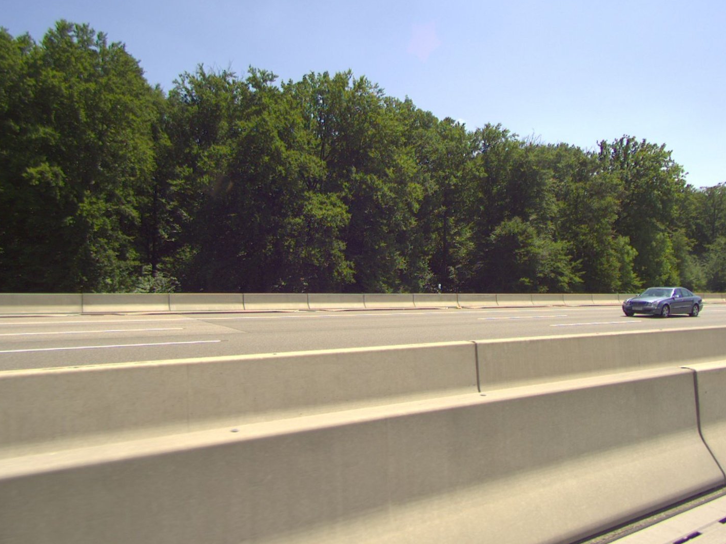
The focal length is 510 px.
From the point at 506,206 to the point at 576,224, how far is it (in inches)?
411

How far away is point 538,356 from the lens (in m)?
5.94

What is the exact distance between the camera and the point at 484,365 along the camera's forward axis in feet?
17.8

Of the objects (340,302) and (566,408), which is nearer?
(566,408)

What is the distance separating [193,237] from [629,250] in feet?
206

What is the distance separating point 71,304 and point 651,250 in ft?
277

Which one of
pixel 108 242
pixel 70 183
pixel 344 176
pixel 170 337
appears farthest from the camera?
pixel 344 176

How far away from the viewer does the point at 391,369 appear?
15.4ft

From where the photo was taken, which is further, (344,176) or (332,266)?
(344,176)

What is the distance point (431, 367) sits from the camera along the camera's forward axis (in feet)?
16.4

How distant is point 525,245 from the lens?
63.0m

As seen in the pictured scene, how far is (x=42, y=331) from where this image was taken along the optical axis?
12701 mm

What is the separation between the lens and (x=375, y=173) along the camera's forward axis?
168 ft

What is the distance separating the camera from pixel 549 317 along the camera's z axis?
75.2 feet

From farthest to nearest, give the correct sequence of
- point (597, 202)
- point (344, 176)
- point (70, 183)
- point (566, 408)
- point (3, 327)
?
point (597, 202) → point (344, 176) → point (70, 183) → point (3, 327) → point (566, 408)

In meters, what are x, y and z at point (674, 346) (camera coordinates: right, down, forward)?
(4.50, 1.04, 7.65)

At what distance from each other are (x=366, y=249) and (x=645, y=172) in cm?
5826

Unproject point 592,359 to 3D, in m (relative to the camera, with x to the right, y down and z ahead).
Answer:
(2.84, 1.05, 6.49)

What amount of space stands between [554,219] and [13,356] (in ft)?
270

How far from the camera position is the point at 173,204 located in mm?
50009

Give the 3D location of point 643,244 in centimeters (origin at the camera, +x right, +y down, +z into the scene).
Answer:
(4309, -399, 8152)

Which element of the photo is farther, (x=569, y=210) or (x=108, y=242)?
(x=569, y=210)

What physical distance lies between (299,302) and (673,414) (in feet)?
73.7
